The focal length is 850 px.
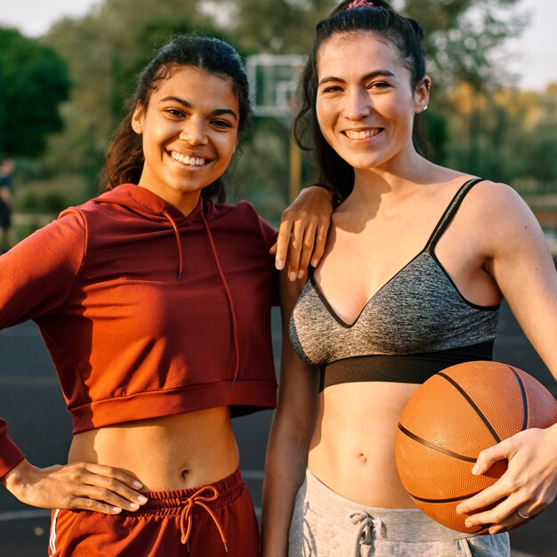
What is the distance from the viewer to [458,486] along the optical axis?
2098mm

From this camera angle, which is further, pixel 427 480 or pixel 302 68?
pixel 302 68

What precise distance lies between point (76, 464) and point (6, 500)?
11.2 ft

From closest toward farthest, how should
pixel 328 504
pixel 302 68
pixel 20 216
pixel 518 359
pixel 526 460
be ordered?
1. pixel 526 460
2. pixel 328 504
3. pixel 302 68
4. pixel 518 359
5. pixel 20 216

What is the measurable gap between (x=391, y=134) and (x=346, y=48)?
294 mm

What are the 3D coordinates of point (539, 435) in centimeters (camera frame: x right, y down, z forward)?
(64, 38, 207)

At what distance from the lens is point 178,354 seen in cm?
246

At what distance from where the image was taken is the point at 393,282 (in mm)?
2395

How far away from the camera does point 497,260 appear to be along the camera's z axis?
2.33m

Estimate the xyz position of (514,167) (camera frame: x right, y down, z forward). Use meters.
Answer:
(9.35, -4.39, 33.53)

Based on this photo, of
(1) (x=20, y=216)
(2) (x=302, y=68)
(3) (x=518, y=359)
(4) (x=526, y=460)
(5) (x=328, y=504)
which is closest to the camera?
(4) (x=526, y=460)

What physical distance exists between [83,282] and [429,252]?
100 centimetres

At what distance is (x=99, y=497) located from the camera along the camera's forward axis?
94.7 inches

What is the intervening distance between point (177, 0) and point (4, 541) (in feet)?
108

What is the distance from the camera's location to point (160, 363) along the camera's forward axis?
2439 millimetres

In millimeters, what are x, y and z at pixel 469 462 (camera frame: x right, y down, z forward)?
(470, 453, 2088)

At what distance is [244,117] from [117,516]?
1.38m

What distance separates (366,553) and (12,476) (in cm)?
105

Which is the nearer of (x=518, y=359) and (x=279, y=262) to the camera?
(x=279, y=262)

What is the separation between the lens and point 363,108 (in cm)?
248

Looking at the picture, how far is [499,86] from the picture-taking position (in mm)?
32250

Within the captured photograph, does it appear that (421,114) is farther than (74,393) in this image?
Yes

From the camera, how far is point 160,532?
7.91 feet
